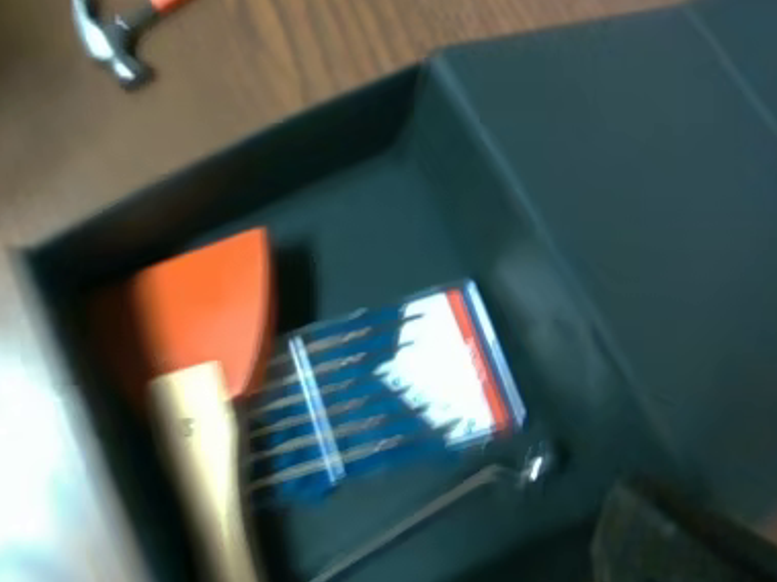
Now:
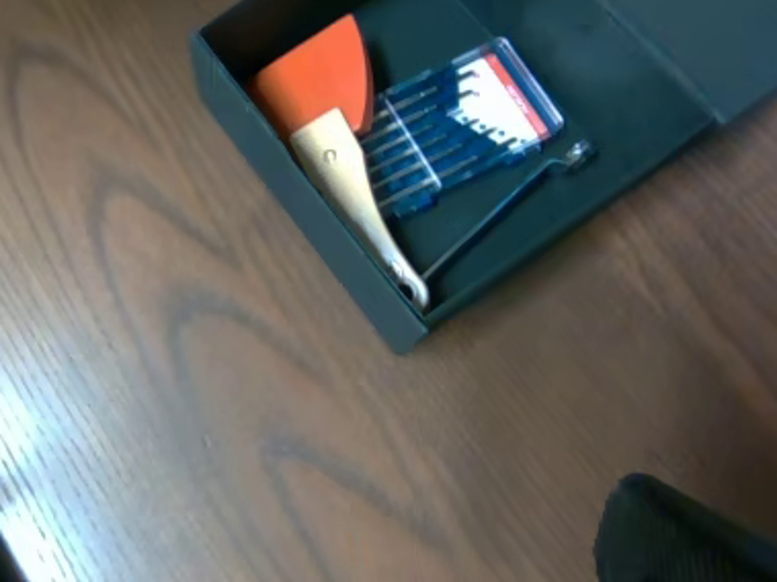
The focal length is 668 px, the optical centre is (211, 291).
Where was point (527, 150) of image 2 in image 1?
[471, 443]
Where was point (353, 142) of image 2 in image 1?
[224, 413]
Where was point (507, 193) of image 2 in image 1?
[433, 498]
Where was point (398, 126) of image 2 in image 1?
[305, 376]
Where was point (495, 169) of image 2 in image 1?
[422, 461]
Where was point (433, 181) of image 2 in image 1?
[334, 465]
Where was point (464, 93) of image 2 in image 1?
[405, 343]
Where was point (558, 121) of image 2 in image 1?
[519, 413]
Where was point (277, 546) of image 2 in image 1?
out of view
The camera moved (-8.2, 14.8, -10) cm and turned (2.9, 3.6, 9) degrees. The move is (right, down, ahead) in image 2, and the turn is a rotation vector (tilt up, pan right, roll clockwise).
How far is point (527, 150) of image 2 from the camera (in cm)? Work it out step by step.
In image 1: (471, 443)
Lens distortion: small
Corrected for the turn = (471, 443) rotated by (-2.9, -3.6, -9) degrees = (449, 436)
Disparity in y = 436 - 150 = 286 px
Pixels from centre = 436 - 291 = 145 px
Depth = (focal length × move down - pixels from centre × move ahead) / disparity = (668 × 14.8 - 145 × (-10)) / 286 = (9886.4 - (-1450)) / 286 = 11336.4 / 286 = 39.6 cm
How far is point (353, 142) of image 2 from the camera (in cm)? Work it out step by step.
In image 1: (224, 413)
Lens distortion: small
Corrected for the turn = (224, 413) rotated by (-2.9, -3.6, -9) degrees = (204, 448)
Disparity in y = 448 - 142 = 306 px
Pixels from centre = 448 - 291 = 157 px
Depth = (focal length × move down - pixels from centre × move ahead) / disparity = (668 × 14.8 - 157 × (-10)) / 306 = (9886.4 - (-1570)) / 306 = 11456.4 / 306 = 37.4 cm
